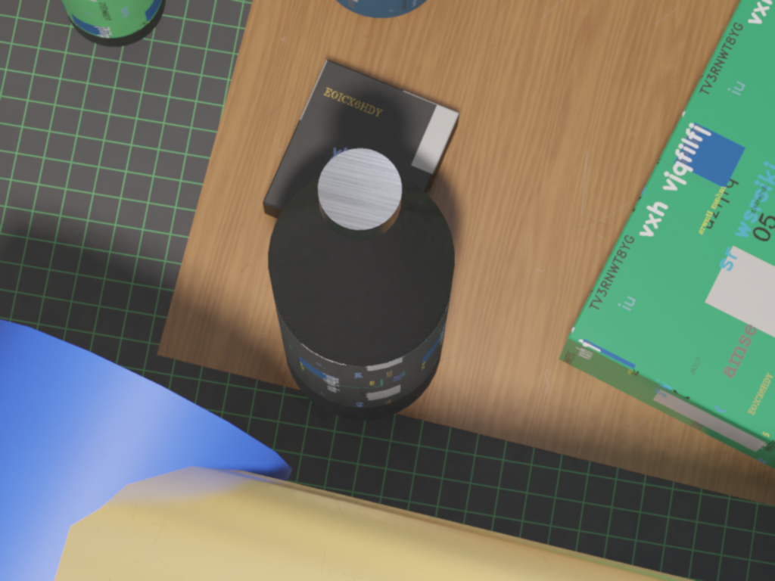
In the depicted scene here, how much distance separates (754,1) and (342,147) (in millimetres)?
207

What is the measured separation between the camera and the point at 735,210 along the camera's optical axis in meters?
1.11

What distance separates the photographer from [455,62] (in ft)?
3.88

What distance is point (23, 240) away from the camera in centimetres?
116.4

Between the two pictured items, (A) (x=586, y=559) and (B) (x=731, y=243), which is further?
(B) (x=731, y=243)

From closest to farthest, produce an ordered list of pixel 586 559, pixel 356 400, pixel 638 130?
pixel 586 559 → pixel 356 400 → pixel 638 130

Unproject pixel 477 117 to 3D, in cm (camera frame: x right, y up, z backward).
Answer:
(4.4, 8.5, -117.7)

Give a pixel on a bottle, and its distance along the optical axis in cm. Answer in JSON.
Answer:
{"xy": [362, 287], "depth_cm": 92.8}

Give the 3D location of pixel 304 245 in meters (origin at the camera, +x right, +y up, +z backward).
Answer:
(-0.032, 0.018, -0.935)

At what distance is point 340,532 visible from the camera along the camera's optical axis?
0.66 meters

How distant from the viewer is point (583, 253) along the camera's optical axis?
1.16 metres

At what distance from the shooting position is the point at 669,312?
1.10 meters

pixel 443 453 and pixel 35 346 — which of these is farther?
pixel 443 453

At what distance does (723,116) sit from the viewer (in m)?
1.12

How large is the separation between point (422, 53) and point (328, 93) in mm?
59

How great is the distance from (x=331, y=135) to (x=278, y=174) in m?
0.03

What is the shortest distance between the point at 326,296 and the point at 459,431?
22.5cm

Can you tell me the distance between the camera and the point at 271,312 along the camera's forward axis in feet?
3.79
